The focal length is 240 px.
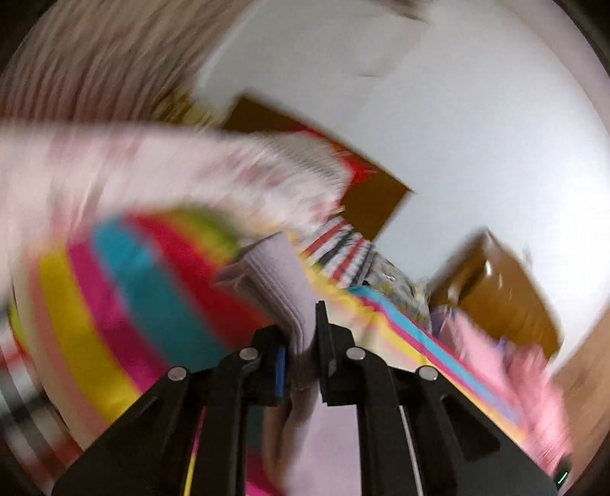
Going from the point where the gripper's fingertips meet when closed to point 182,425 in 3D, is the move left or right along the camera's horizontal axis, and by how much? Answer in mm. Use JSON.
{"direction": "left", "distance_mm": 36}

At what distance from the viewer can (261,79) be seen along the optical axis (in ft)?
4.821

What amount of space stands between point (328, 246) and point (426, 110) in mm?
1145

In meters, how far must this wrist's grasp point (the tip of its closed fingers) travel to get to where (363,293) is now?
0.393

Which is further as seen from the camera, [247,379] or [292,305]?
[292,305]

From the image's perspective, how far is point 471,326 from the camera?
1154mm

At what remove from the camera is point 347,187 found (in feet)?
4.573

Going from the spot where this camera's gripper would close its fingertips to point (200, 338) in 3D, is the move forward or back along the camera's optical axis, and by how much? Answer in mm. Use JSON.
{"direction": "forward", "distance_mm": 75}

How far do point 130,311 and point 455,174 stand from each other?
1.693 metres

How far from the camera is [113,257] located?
210 millimetres

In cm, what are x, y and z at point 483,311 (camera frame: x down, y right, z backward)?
(42.6, 124.6, -124.4)

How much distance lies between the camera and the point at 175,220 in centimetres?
32.6

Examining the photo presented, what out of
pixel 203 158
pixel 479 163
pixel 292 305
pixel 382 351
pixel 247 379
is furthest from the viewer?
pixel 479 163

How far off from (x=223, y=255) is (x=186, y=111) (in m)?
1.567

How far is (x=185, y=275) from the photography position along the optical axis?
0.838 feet

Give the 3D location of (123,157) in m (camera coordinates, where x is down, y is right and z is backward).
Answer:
(-0.268, -0.520, -0.495)

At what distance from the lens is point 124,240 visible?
0.237 m

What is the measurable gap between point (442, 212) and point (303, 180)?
0.963 m

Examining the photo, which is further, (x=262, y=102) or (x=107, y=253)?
(x=262, y=102)

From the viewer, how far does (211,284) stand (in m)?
0.266

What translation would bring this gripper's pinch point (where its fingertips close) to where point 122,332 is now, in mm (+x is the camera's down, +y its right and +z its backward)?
(41, -166, -29)

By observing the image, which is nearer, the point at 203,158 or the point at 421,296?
the point at 203,158

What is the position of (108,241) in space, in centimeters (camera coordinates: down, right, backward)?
(-1.1, -24.5, -22.1)

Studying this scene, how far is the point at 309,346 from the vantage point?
91 millimetres

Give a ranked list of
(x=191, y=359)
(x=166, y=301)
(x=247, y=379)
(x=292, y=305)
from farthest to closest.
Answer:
(x=166, y=301)
(x=191, y=359)
(x=292, y=305)
(x=247, y=379)

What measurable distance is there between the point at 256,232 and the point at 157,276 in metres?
0.225

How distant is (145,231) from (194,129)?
1454 millimetres
